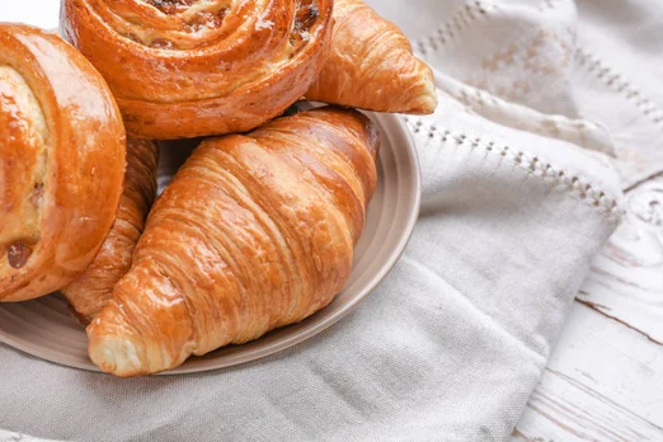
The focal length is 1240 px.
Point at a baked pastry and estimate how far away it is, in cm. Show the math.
Location: (241, 243)
Edge pixels: (102, 367), (371, 126)
Size in pixels = √((371 - 102)² + (367 - 126)²) = 361 px
True size ≈ 13.0 cm
Distance = focal length × true size / size in pixels = 1240 × 13.0 / 361 = 44.7 cm
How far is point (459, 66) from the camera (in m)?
0.640
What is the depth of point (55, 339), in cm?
45.1
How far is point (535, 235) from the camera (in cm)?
55.0
